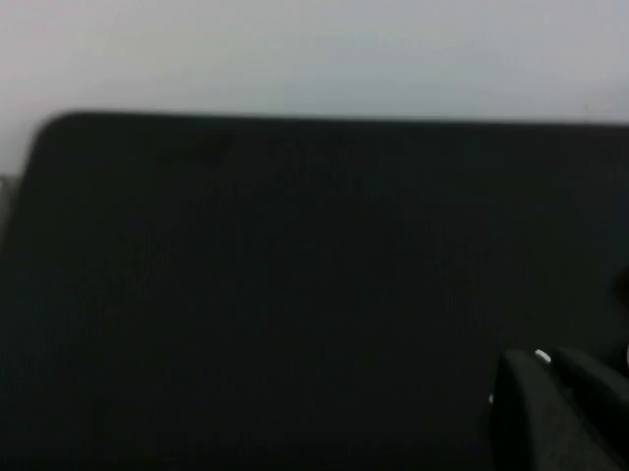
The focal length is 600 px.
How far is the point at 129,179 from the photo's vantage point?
1.481ft

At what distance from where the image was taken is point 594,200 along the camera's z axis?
0.48 metres

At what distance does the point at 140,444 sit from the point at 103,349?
0.07 metres

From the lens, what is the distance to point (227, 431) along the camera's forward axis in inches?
13.38

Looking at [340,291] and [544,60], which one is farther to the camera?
[544,60]

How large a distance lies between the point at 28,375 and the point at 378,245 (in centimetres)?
23.9

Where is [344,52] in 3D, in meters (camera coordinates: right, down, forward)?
(0.021, -0.144, 0.456)

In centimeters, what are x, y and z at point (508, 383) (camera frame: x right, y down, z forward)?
(3.4, 2.5, 10.8)

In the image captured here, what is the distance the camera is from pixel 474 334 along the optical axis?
393 millimetres

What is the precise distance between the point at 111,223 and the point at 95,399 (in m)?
0.13

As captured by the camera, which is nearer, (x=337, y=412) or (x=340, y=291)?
(x=337, y=412)

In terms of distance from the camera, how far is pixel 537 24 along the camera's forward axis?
1.479 feet

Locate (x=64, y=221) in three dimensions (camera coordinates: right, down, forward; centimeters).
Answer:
(-17.7, -1.4, 42.2)

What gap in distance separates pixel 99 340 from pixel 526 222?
0.32 meters

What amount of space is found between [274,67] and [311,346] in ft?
0.72

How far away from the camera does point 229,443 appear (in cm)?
33.6

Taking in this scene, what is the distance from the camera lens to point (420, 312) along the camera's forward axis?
40.0 centimetres

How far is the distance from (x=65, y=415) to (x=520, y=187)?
0.36m

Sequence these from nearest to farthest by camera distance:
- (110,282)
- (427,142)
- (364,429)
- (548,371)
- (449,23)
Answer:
(548,371) < (364,429) < (110,282) < (449,23) < (427,142)

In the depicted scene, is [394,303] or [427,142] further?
[427,142]

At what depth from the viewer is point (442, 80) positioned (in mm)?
487

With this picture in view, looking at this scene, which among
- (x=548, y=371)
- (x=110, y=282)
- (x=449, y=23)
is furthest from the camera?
(x=449, y=23)

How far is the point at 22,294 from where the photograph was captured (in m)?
0.38
